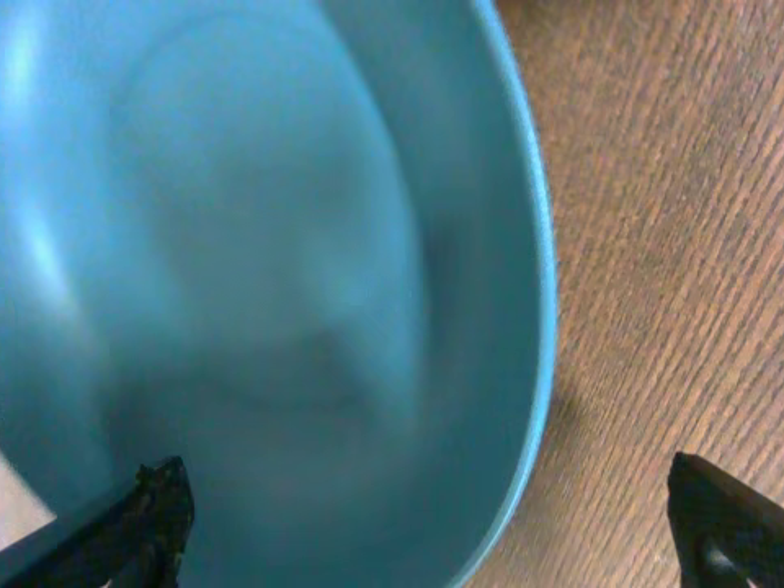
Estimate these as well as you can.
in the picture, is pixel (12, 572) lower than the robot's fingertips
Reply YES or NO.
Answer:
YES
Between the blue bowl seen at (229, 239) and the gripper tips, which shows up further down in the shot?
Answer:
the gripper tips
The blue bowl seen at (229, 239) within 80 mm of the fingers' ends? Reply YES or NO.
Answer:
NO
